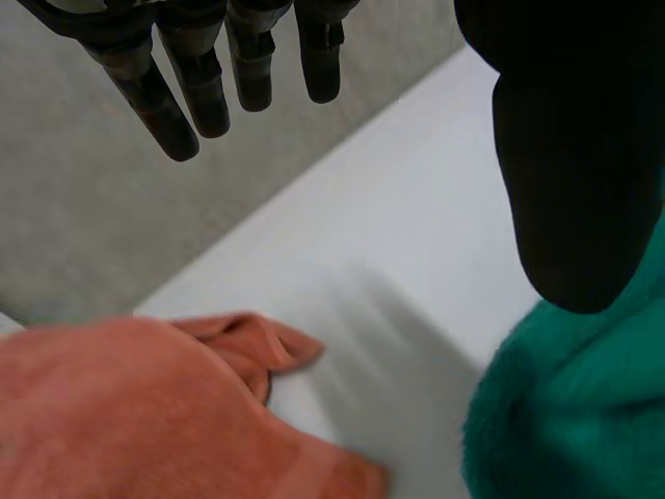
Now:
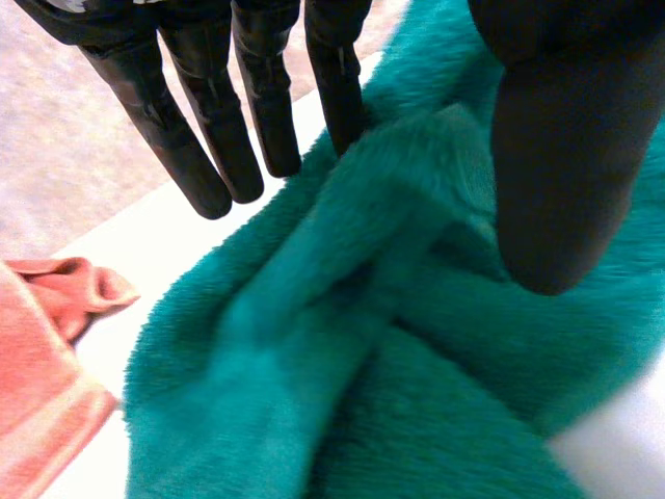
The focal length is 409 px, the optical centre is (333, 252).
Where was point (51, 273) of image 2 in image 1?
[220, 333]
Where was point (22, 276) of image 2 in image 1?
[196, 340]
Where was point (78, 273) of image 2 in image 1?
[247, 330]
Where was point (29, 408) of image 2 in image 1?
[266, 485]
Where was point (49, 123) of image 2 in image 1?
[135, 168]
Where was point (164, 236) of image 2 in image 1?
[300, 277]
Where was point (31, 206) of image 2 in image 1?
[119, 254]
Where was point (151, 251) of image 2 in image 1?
[293, 295]
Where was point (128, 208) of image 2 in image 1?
[213, 245]
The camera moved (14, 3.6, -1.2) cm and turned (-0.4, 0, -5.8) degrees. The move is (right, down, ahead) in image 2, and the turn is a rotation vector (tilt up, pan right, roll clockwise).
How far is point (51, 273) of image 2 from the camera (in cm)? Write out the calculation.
In image 1: (220, 333)
Lens distortion: small
Corrected for the turn = (220, 333) rotated by (0.4, 0, 5.8) degrees = (213, 318)
Parallax in x = 213 - 51 = 162 px
Pixels from centre = 213 - 333 = -120 px
Depth = (focal length * move right - pixels from centre * move ahead) / parallax = (409 * 14 - (-120) * (-1.2)) / 162 = (5726 - 144) / 162 = 5582 / 162 = 34.5 cm
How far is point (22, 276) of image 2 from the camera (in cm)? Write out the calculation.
In image 1: (196, 340)
Lens distortion: small
Corrected for the turn = (196, 340) rotated by (0.4, 0, 5.8) degrees = (188, 323)
Parallax in x = 188 - 22 = 166 px
Pixels from centre = 188 - 333 = -145 px
Depth = (focal length * move right - pixels from centre * move ahead) / parallax = (409 * 14 - (-145) * (-1.2)) / 166 = (5726 - 174) / 166 = 5552 / 166 = 33.4 cm
